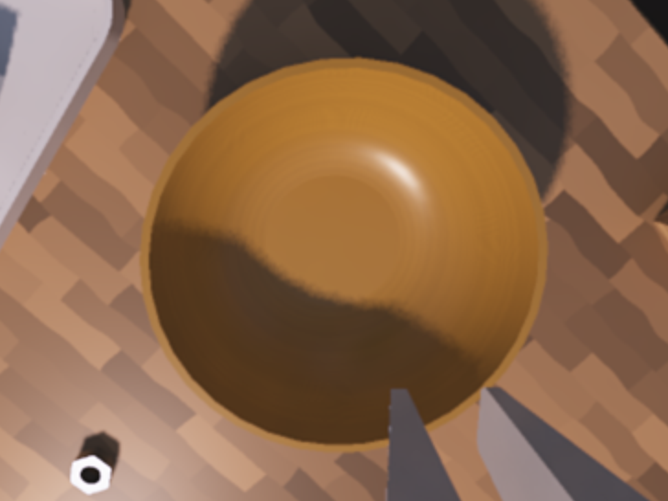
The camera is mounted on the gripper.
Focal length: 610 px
> Is the camera closer to the point at <584, 333> than to the point at <496, 325>? (Y/N)
N
> How far from the nut seen at <89, 478> is the point at <456, 235>?
0.191 meters
> So how far away from us is the nut seen at <89, 478> in this picture?
0.267 meters
> Say whether the point at <512, 371> sits closer to the lens than the point at <116, 134> does. (Y/N)
N
> What's the z-distance of the bowl seen at <342, 254> from the camera?
0.252 meters
> Say the depth of the point at <456, 235>.
0.245 meters
> If I'm looking through this camera, how far away is the point at <470, 421>?
0.280 meters
> Please report the distance between the lens and the point at <410, 303>.
0.256 meters
